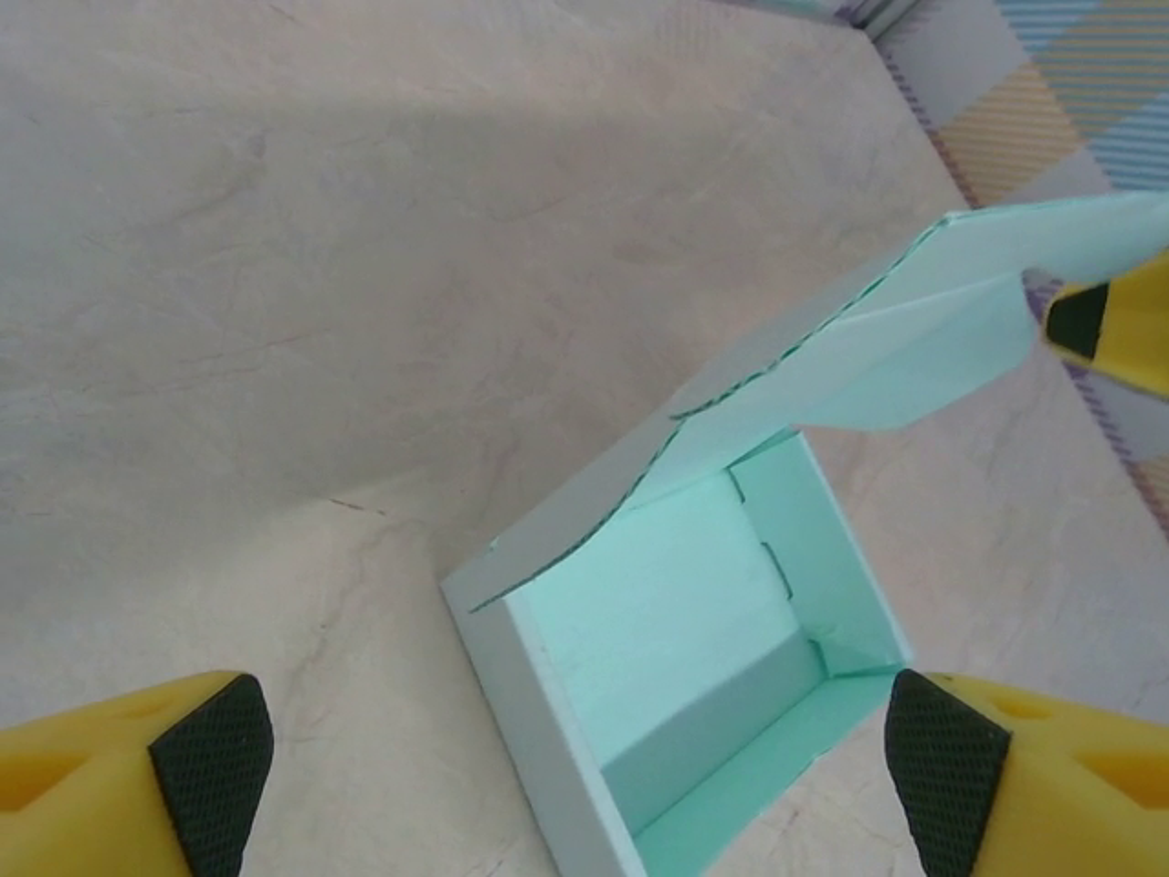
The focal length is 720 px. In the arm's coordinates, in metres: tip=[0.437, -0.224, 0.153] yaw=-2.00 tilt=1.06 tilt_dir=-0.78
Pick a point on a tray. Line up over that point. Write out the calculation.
Tray: pixel (680, 682)
Where the gripper would land: (320, 777)
Error right in the image ≈ 0.122 m
Error up in the image ≈ 0.035 m
Image right, in the arm's axes = (cos(yaw), sin(yaw)) = (cos(-2.00), sin(-2.00)) = (-0.416, -0.909)
Image up, in the arm's axes = (-sin(yaw), cos(yaw)) = (0.909, -0.416)
Move = error right × image right + error up × image up = 0.122 × (-0.416, -0.909) + 0.035 × (0.909, -0.416) = (-0.019, -0.125) m
New position = tip + move = (0.437, -0.224) + (-0.019, -0.125) = (0.418, -0.349) m
Distance to move = √((-0.019)² + (-0.125)²) = 0.126 m
Lined up to begin with (within 0.02 m)? 0.126 ≥ 0.02, so no
